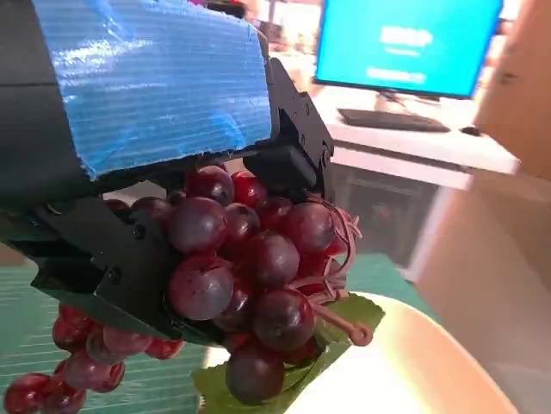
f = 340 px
### Could you check if point (411, 266) is closer to the camera than 70 cm?
A. No
B. Yes
A

### Could you check if point (492, 391) is closer to the camera than 59 cm?
A. No
B. Yes
B

### Could you check if point (449, 386) is closer to the camera than 66 cm?
A. Yes
B. No
A

### Could you check if point (389, 342) is closer to the camera than 20 cm?
A. No
B. Yes
A

### Could you check if point (363, 152) is closer to the camera than 70 cm?
A. Yes
B. No
B

### Could you check if point (440, 140) is closer to the camera than 50 cm?
A. Yes
B. No
B

### What distance separates point (373, 46) from the camera?
A. 190 cm
B. 72 cm
C. 117 cm
C

